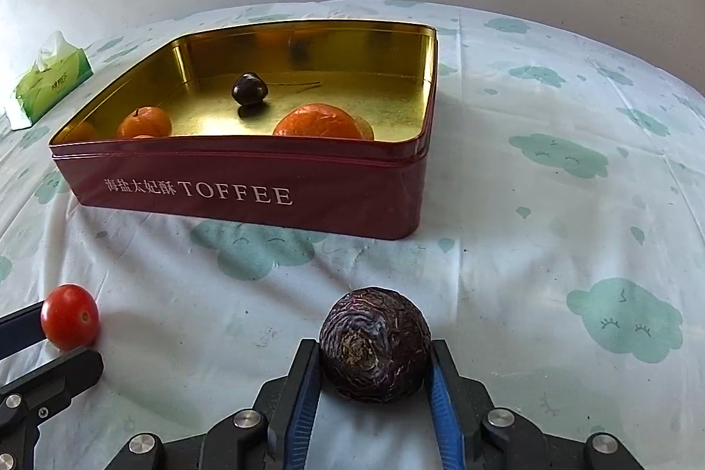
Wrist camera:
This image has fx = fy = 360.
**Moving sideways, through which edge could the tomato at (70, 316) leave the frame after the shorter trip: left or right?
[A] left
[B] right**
A

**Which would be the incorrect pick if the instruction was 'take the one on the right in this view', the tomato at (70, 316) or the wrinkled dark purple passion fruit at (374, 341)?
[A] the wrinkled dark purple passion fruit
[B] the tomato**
B

